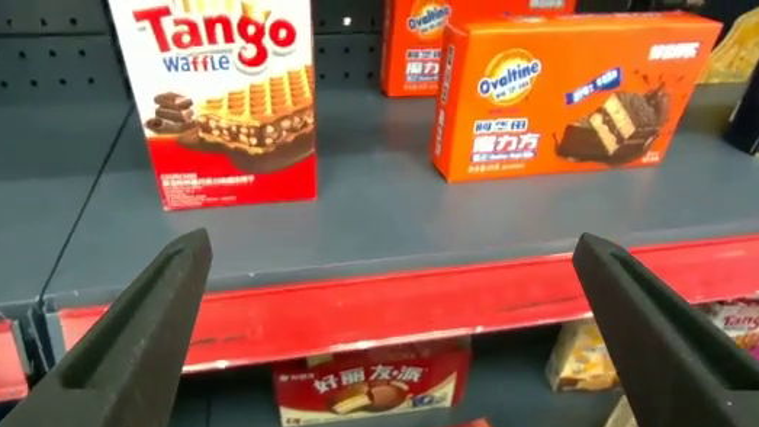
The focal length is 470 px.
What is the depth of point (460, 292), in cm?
26.4
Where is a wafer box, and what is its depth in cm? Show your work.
Position in the image: (216, 53)
Edge pixels: (136, 105), (312, 96)
Size in pixels = √((312 − 136)² + (105 − 96)²) = 176 px
Physical size ≈ 9.6 cm
Depth = focal length × physical size ÷ size in pixels = 470 × 9.6 ÷ 176 = 25.6 cm
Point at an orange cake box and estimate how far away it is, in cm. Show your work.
Position in the image: (565, 93)
Edge pixels: (437, 102), (692, 88)
Size in pixels = √((692 − 437)² + (102 − 88)²) = 255 px
Physical size ≈ 17.5 cm
Depth = focal length × physical size ÷ size in pixels = 470 × 17.5 ÷ 255 = 32.3 cm
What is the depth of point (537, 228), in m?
0.283
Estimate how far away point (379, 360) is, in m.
0.597
